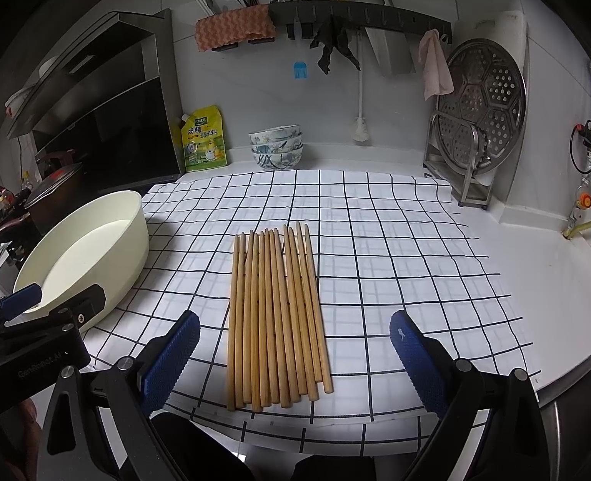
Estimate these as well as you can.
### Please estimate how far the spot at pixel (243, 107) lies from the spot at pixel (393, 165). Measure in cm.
41.5 centimetres.

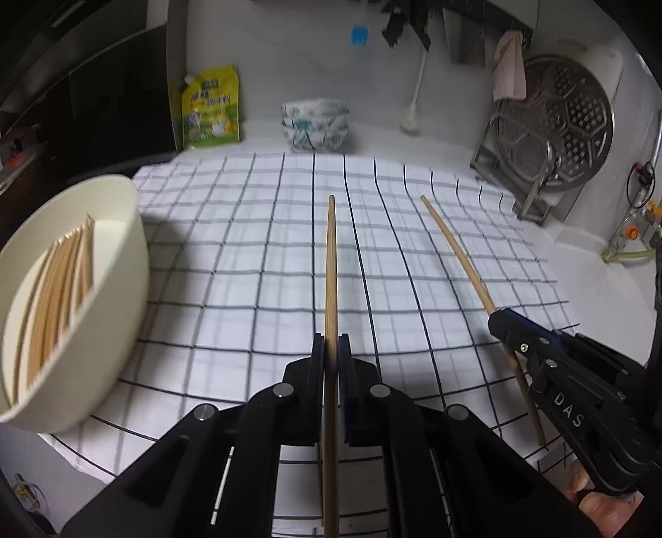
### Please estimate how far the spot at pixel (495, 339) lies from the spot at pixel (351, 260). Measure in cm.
16.4 centimetres.

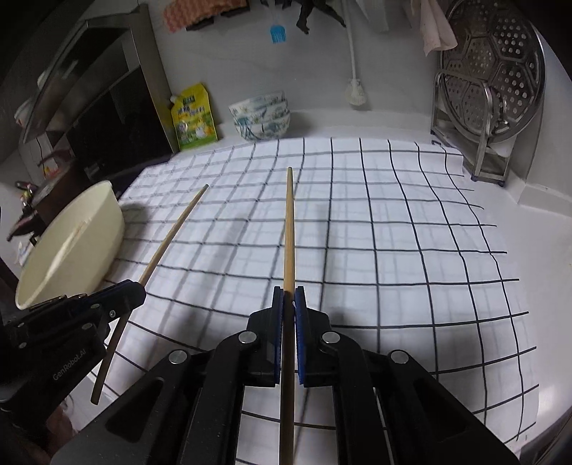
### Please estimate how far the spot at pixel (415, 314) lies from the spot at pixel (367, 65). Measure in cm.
47.8 centimetres.

